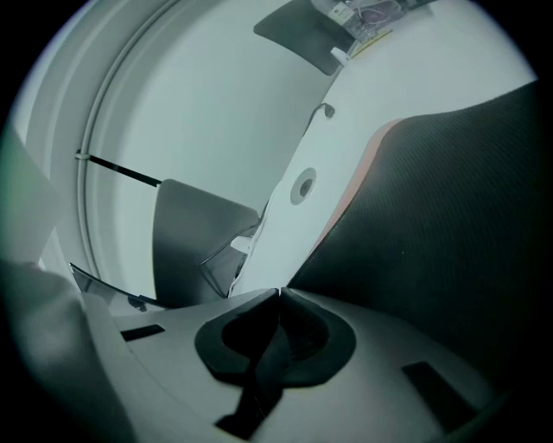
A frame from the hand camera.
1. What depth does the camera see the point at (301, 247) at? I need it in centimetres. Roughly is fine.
Approximately 17 cm.
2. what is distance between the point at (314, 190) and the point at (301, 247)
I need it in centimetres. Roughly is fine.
About 8 cm.
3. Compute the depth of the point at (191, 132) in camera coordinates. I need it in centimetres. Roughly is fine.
It's about 41 cm away.
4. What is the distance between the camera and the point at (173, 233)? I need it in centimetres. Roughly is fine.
Roughly 26 cm from the viewpoint.
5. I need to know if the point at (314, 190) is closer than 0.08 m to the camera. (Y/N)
N
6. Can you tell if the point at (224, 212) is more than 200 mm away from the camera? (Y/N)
Y
